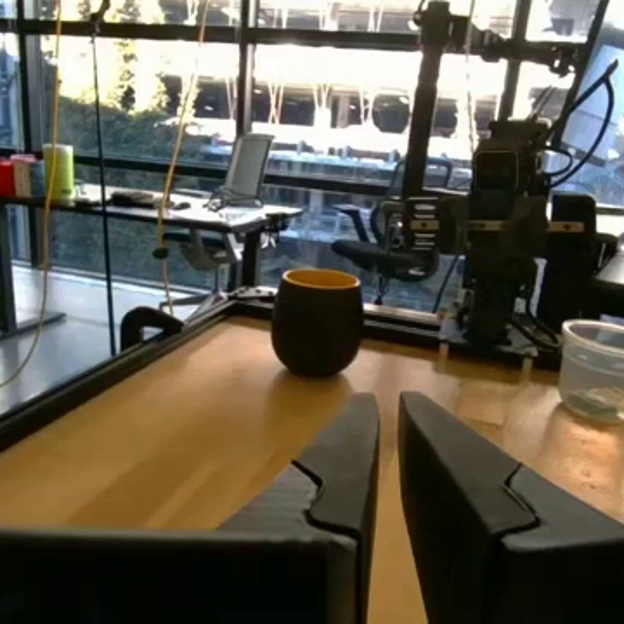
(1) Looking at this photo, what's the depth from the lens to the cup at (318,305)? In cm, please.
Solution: The depth is 59.3 cm.
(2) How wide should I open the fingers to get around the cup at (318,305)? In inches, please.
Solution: 3.9 in wide.
